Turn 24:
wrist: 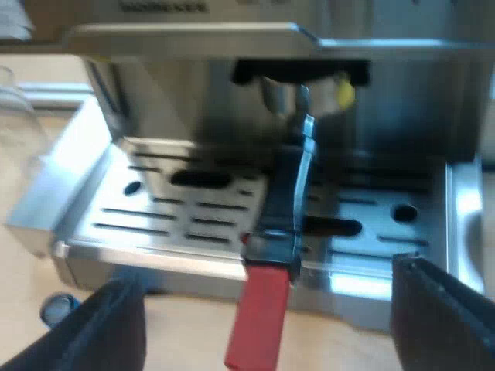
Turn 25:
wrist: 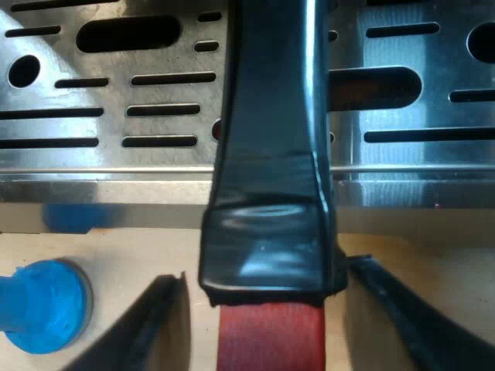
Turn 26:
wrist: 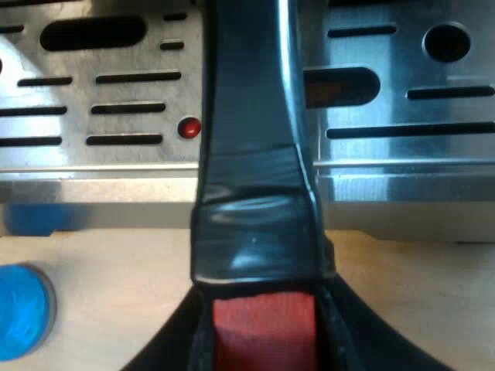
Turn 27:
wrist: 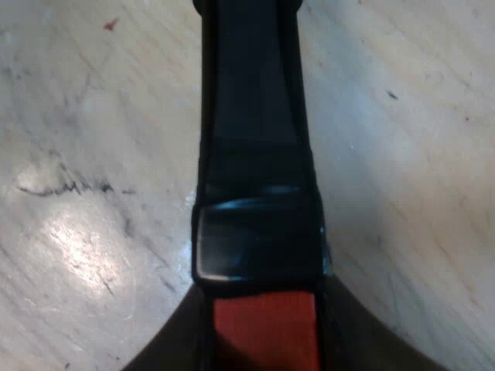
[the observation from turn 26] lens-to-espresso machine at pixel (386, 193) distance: 0.190 metres
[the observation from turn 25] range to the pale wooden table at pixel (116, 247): 0.271 metres
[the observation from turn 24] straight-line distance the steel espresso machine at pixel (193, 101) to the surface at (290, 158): 0.160 metres
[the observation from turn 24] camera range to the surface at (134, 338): 0.105 metres
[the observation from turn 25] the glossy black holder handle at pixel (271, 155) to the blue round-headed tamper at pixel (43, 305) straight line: 0.198 metres
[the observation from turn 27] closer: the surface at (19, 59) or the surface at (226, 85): the surface at (226, 85)
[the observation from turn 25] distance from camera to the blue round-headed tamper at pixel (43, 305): 0.243 metres
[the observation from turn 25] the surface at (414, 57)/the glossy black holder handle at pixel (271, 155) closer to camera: the glossy black holder handle at pixel (271, 155)
